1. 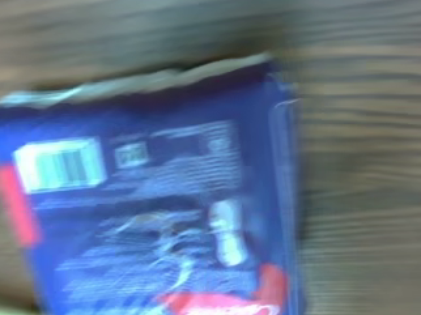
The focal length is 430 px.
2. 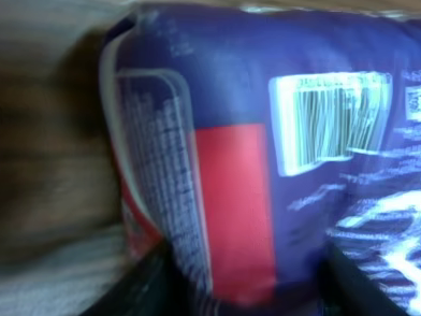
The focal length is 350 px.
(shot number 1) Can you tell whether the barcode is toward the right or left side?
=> Left
